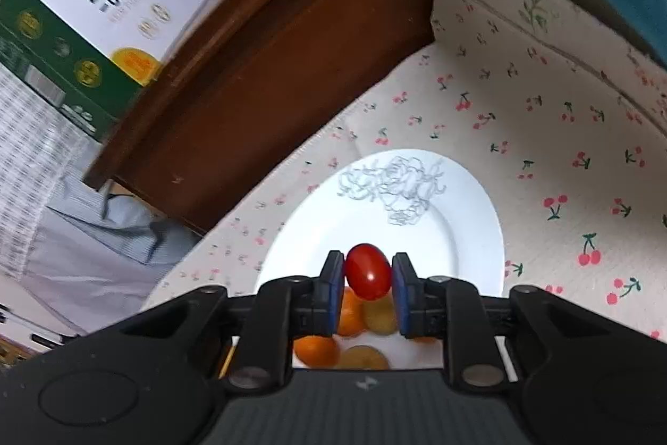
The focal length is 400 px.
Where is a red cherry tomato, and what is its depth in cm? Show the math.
Pixel: (366, 265)
Edge pixels: (353, 247), (382, 296)
Size in pixels = √((382 − 353)² + (296 − 247)²) = 57 px
Actual size ≈ 2.1 cm
Distance = focal length × actual size ÷ size in pixels = 400 × 2.1 ÷ 57 = 14.7 cm
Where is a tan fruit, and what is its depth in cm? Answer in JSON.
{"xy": [360, 355], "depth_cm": 19.9}
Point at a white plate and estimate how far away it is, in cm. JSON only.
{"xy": [416, 202], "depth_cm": 26.5}
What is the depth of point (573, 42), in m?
0.175
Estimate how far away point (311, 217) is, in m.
0.319
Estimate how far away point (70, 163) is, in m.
0.569
